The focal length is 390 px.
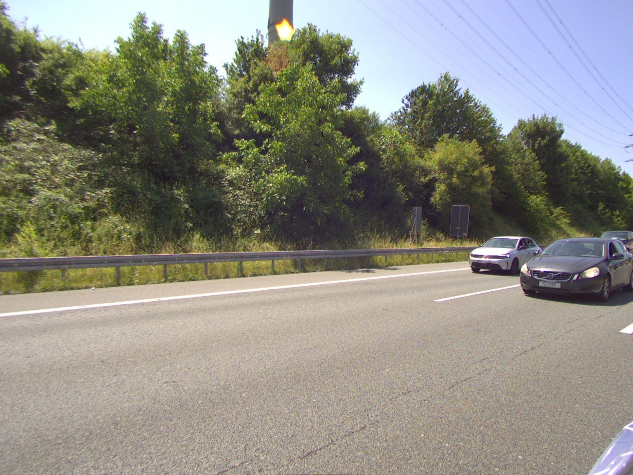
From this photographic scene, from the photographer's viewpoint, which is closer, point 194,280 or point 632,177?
point 194,280

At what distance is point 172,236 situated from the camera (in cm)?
1520

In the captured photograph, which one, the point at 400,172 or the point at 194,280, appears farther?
the point at 400,172

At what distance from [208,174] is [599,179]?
7210 centimetres

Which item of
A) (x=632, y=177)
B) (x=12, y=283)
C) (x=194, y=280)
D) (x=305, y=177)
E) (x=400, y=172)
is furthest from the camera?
(x=632, y=177)

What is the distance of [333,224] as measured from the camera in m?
23.0

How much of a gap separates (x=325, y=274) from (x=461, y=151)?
68.3ft

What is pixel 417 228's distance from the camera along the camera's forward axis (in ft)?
77.0

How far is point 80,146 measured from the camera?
57.5ft

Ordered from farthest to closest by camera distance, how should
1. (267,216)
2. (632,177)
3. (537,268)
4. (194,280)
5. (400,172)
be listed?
(632,177) → (400,172) → (267,216) → (194,280) → (537,268)

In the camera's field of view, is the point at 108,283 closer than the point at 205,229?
Yes

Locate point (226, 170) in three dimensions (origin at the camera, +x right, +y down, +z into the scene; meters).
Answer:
(-4.84, -3.49, 21.27)

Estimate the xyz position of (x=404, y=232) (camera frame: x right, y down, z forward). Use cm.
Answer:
(569, -34, 2543)

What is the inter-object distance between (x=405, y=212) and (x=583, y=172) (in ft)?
168

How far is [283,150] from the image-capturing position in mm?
19295

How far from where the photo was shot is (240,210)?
19416 millimetres

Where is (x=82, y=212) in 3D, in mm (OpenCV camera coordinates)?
(-8290, -847, 14024)

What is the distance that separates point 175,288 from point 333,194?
11.7 metres

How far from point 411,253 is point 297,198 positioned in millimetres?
6902

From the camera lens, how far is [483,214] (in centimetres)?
3120

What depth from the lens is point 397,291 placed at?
398 inches

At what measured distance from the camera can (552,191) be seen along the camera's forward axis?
5523 centimetres

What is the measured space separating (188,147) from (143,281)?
13.7 m
